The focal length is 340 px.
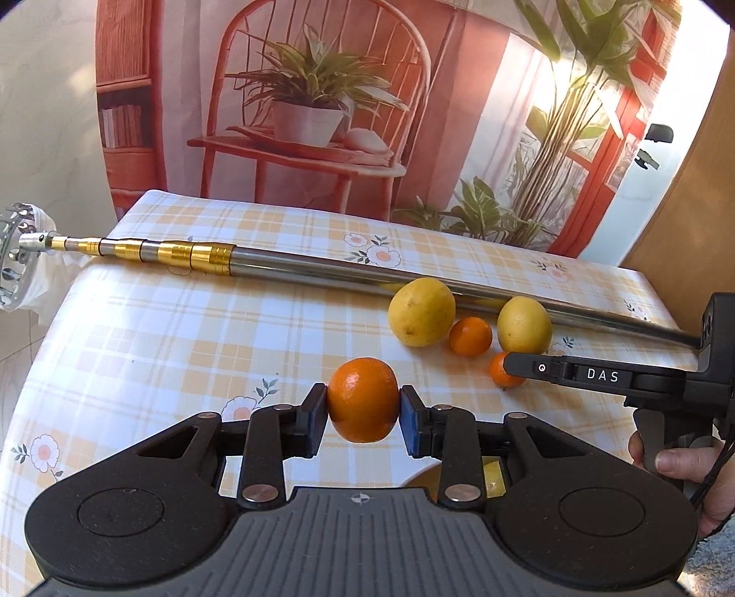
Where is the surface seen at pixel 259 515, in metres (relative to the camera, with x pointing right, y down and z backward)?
(-0.018, 0.037, -0.052)

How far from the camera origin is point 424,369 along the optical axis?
0.283 m

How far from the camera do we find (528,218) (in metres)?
0.696

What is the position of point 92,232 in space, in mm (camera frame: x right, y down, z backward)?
(-870, -254, -843)

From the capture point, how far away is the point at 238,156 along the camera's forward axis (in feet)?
2.112

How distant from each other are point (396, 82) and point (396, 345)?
0.501 meters

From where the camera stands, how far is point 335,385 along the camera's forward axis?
0.145 meters

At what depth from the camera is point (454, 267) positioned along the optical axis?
393 mm

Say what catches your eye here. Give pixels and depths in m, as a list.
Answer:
- checked tablecloth [184, 348]: 0.249 m
- orange mandarin [363, 396]: 0.138 m
- telescopic pole [321, 265]: 0.307 m

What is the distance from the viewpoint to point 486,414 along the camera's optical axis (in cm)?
26.3

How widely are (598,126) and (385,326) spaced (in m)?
0.651

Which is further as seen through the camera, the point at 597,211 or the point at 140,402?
the point at 597,211

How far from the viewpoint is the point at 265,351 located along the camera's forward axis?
0.265m

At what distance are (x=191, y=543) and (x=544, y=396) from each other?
0.319 meters

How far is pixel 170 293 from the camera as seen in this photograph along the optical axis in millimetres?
282

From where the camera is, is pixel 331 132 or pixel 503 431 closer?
pixel 503 431

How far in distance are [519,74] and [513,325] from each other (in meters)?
0.517

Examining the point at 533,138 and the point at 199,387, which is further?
the point at 533,138
